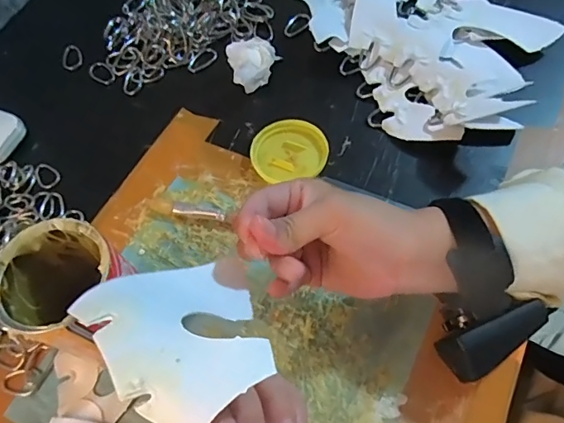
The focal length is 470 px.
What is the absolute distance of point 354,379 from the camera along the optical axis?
1.050 feet

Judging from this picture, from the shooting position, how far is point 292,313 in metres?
0.344

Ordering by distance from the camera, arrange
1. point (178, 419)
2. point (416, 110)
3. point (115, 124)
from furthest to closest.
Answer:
1. point (115, 124)
2. point (416, 110)
3. point (178, 419)

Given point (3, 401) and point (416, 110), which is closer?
point (3, 401)

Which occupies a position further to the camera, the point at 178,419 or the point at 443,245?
the point at 443,245

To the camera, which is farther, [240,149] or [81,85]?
[81,85]

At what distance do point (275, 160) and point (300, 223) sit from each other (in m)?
0.156

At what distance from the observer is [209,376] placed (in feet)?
0.557

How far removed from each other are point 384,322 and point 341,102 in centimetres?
20.7

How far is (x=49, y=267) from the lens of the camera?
0.952 ft

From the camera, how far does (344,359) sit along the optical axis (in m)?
0.327

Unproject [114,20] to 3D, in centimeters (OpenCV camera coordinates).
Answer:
(-18.1, -20.7, 50.3)

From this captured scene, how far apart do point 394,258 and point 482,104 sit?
0.585 ft

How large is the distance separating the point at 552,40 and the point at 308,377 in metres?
0.368

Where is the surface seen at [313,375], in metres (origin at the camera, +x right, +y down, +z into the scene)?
(0.022, 0.114, 0.322)

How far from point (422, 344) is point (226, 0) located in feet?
1.268

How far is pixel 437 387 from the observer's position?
12.39 inches

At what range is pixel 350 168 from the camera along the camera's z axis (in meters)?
0.400

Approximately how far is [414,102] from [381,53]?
6.1cm

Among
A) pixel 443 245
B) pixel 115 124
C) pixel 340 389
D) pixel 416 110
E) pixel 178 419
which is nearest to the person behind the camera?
pixel 178 419

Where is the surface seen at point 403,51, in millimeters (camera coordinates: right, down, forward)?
(110, -145, 424)

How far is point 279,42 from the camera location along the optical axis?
1.559 feet

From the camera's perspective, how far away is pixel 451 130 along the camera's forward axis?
38.6 centimetres
